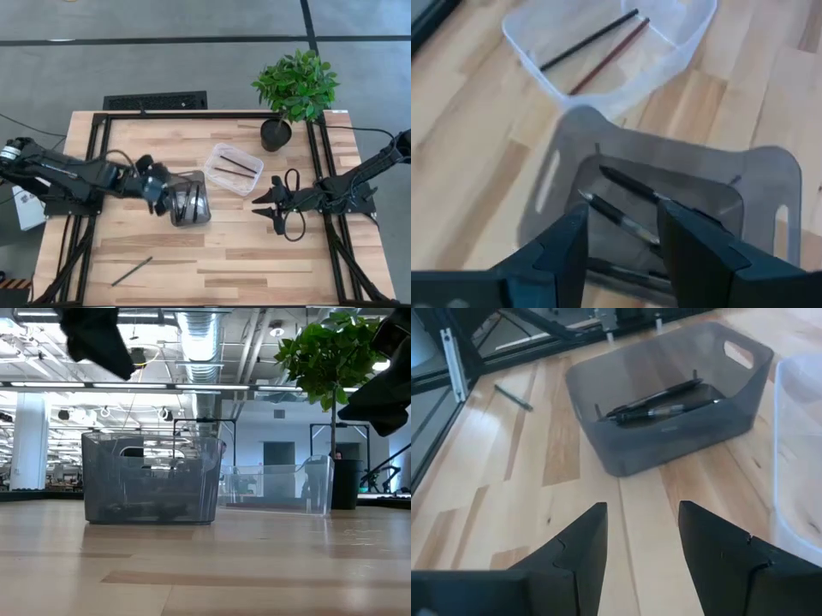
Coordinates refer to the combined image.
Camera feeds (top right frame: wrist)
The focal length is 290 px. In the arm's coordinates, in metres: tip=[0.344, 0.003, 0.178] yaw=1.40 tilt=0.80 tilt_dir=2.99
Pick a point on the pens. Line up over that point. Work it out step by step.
Pens: pixel (619, 217)
Where the gripper would land: (611, 268)
Error right in the picture ~ 0.010 m
Error up in the picture ~ 0.050 m
Picture right, in the arm's axes = (cos(yaw), sin(yaw)) = (cos(1.40), sin(1.40)) = (0.170, 0.985)
Picture up, in the arm's axes = (-sin(yaw), cos(yaw)) = (-0.985, 0.170)
Move = error right * picture right + error up * picture up = 0.010 * (0.170, 0.985) + 0.050 * (-0.985, 0.170) = (-0.048, 0.018) m
New position = tip + move = (0.344, 0.003) + (-0.048, 0.018) = (0.296, 0.021) m
Length of the move = sqrt((-0.048)**2 + 0.018**2) = 0.051 m
Lined up before the move (within 0.02 m)? 0.051 >= 0.02, so no
